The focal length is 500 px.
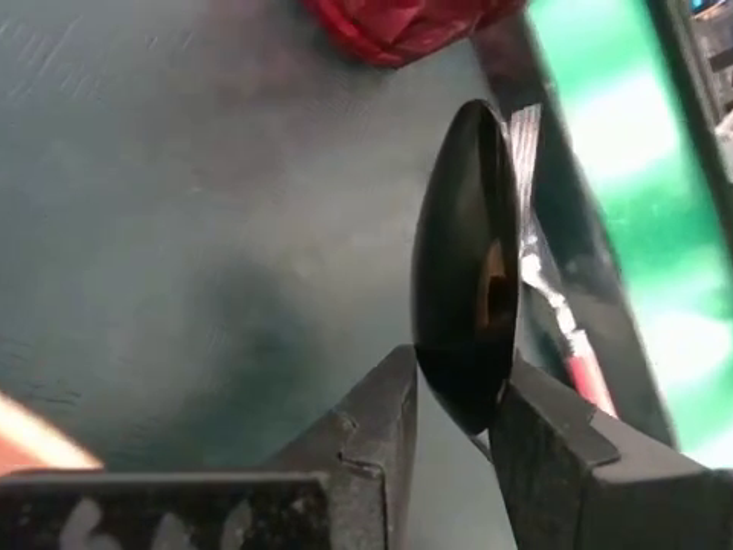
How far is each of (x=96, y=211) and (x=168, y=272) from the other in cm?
2.0

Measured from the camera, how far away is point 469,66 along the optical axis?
224 millimetres

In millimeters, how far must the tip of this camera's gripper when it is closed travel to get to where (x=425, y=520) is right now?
78

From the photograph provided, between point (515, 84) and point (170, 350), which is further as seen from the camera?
point (515, 84)

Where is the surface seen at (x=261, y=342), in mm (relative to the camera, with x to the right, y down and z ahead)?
(-28, 18, 135)

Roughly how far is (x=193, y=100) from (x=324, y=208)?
0.155 feet

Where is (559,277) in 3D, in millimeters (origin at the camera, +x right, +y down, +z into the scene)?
(82, 1, 202)

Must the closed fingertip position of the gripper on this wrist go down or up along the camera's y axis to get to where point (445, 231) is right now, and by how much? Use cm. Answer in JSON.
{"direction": "up", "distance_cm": 2.8}

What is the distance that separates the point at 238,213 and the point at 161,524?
11.0cm

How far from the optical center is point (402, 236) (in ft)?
0.585

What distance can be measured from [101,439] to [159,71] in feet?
0.295

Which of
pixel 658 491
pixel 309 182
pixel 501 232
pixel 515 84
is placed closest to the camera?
pixel 658 491

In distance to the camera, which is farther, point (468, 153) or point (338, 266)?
point (338, 266)

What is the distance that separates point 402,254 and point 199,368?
0.268 feet

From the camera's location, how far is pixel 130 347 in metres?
0.114

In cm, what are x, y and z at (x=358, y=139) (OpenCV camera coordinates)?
(-0.2, -4.7, 17.3)

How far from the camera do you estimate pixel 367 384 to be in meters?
0.082

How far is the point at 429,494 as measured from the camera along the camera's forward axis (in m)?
0.163

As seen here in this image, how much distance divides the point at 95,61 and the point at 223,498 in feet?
0.397

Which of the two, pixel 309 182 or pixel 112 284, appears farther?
pixel 309 182

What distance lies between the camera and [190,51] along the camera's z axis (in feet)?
0.452

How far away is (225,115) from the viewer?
0.141 m

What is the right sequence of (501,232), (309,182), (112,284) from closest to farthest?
(501,232)
(112,284)
(309,182)

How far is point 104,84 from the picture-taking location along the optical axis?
12.2 centimetres

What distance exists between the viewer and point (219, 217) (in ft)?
0.439

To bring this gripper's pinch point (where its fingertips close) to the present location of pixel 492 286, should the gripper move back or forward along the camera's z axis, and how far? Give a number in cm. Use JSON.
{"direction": "back", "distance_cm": 2.7}

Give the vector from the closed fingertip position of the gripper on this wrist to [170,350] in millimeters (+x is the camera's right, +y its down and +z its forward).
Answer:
(-65, -2, 11)
